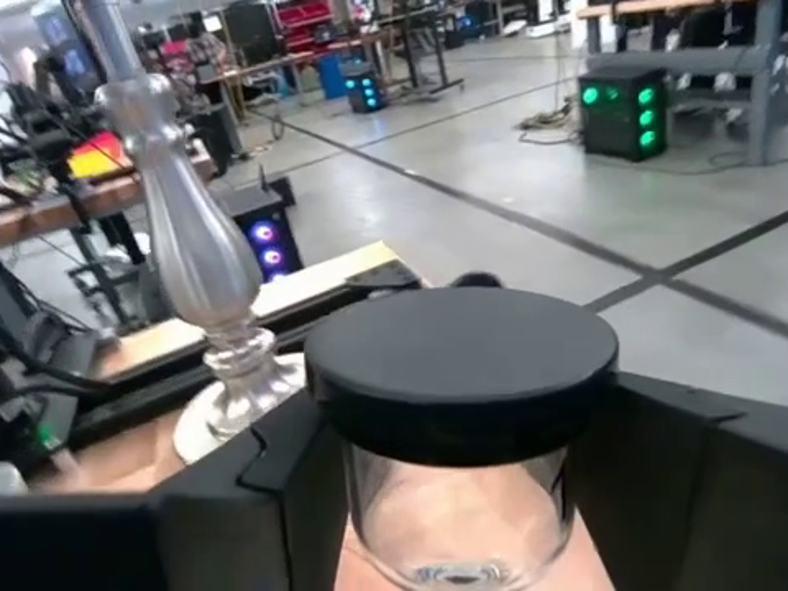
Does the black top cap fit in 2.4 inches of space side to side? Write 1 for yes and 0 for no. 1
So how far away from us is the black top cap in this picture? 3.0 inches
